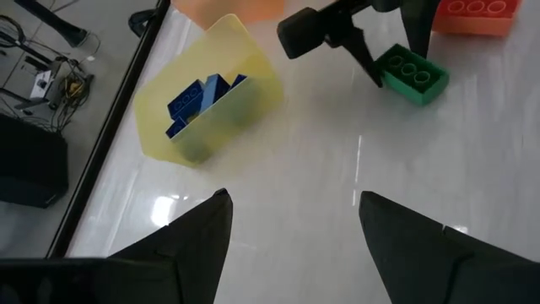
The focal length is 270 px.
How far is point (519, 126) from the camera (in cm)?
21.7
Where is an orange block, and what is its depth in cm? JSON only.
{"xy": [477, 17], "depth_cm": 24.3}
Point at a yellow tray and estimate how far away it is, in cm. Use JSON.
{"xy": [225, 53], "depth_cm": 39.2}
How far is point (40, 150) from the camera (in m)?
2.286
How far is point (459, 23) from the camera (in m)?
0.254
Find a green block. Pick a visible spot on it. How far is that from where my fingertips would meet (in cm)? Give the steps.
Where the fingertips would meet: at (297, 202), depth ≈ 11.0 cm
Green block: at (413, 76), depth ≈ 25.4 cm
Ahead = object depth - fingertip depth = 25.4 - 11.0 = 14.4 cm
Right of the fingertips ≈ 12.2 cm
Down from the fingertips ≈ -9.2 cm
Straight-line distance = √(ahead² + right² + down²) = √(14.4² + 12.2² + (-9.2)²) = 21.0 cm
